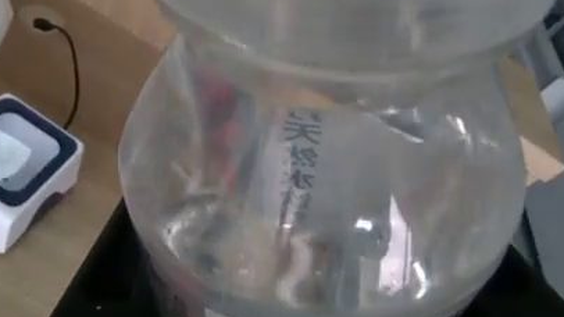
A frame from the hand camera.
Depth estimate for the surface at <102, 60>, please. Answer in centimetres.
Around 58.7 cm

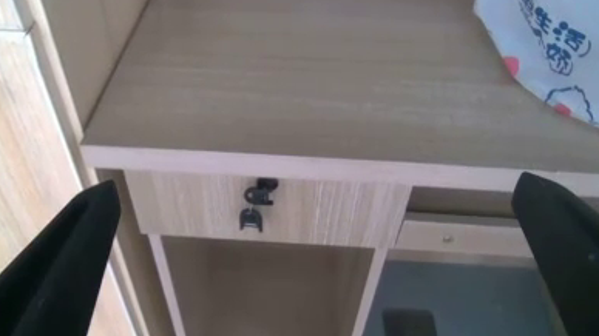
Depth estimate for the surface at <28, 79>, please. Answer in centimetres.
Around 41.6 cm

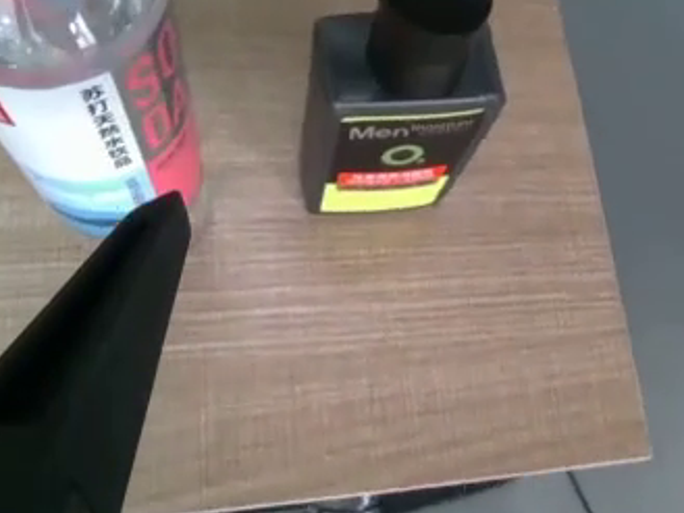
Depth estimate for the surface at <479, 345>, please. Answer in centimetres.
Around 30.4 cm

